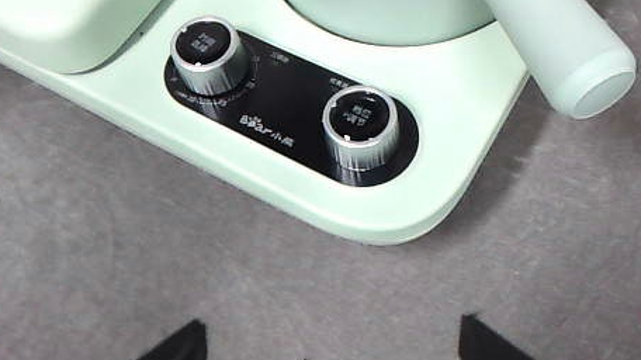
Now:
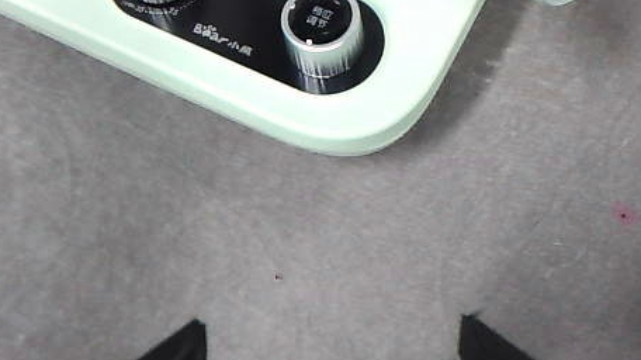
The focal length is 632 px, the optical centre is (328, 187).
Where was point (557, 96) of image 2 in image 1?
[584, 194]
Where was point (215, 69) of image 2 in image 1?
[257, 157]
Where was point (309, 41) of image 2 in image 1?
[348, 137]
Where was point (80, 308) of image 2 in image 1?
out of view
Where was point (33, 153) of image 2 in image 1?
[78, 226]
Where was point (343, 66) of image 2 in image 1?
[379, 161]
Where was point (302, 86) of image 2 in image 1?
[339, 177]
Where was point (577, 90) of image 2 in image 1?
[603, 190]
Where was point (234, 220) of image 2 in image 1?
[266, 300]
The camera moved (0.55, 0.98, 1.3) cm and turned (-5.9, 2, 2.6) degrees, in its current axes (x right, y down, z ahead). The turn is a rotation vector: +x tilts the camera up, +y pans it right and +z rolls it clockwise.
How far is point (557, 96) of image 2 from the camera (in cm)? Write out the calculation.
Match in image 1: (584, 194)
Lens distortion: small
With the camera's turn undone = (584, 194) rotated by (5.9, -2, -2.6) degrees = (558, 118)
Parallax in y = 118 - 96 = 22 px
Pixels from centre = 118 - 187 = -69 px
Depth = (focal length * move down - pixels from centre * move ahead) / parallax = (632 * 0.98 - (-69) * 1.3) / 22 = (619.36 - (-89.7)) / 22 = 709.06 / 22 = 32.2 cm
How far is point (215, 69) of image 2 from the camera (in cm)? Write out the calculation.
Match in image 1: (257, 157)
Lens distortion: small
With the camera's turn undone = (257, 157) rotated by (5.9, -2, -2.6) degrees = (231, 95)
Parallax in y = 95 - 69 = 26 px
Pixels from centre = 95 - 187 = -92 px
Depth = (focal length * move down - pixels from centre * move ahead) / parallax = (632 * 0.98 - (-92) * 1.3) / 26 = (619.36 - (-119.6)) / 26 = 738.96 / 26 = 28.4 cm
